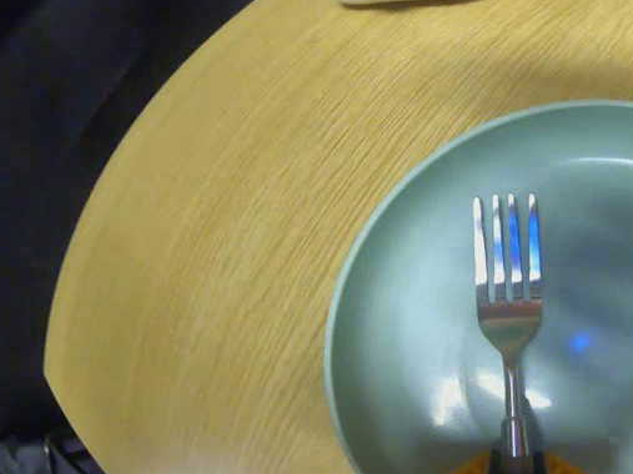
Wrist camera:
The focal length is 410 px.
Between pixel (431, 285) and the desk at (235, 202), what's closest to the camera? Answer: Pixel (431, 285)
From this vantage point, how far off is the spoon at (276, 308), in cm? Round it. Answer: I can't see the spoon here.
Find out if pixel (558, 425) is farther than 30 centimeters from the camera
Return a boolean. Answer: False
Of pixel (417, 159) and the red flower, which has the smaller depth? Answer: I can't find the red flower in this picture.
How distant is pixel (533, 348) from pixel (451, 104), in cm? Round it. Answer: 15 centimeters
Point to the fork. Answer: (508, 296)
